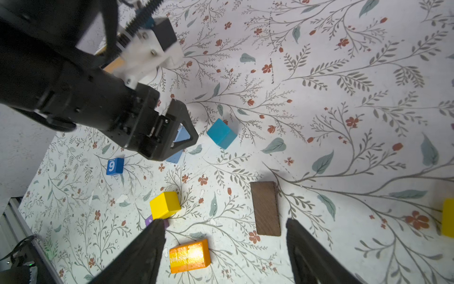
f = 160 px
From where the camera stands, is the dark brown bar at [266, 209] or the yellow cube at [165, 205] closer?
The dark brown bar.
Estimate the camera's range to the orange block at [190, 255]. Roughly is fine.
0.22 m.
